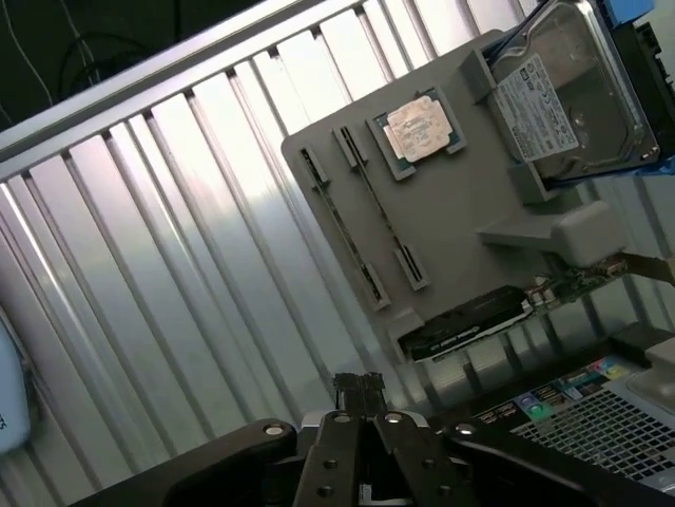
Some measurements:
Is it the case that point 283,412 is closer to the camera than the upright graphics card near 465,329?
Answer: No
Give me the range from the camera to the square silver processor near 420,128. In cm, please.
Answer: Somewhere near 33.0 cm.
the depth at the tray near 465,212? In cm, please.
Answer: It's roughly 34.8 cm from the lens.
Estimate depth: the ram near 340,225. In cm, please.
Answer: It's about 34.7 cm away.
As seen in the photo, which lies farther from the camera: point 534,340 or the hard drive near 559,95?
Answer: My answer is point 534,340.
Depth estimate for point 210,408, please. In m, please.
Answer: 0.373 m, roughly.
